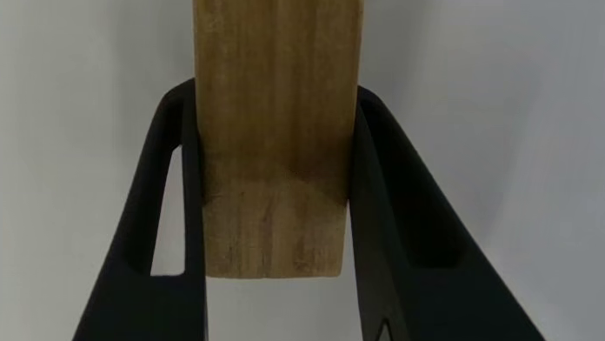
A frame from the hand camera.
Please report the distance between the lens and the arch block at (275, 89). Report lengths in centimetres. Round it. Around 10 centimetres.
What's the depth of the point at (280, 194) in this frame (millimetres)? 107 millimetres.
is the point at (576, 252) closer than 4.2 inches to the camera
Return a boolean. false
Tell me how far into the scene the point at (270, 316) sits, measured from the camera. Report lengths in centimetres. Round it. Estimated at 18 centimetres.
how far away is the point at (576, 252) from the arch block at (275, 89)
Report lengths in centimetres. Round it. Estimated: 13 centimetres.
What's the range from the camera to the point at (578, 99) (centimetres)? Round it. That's 15 centimetres.
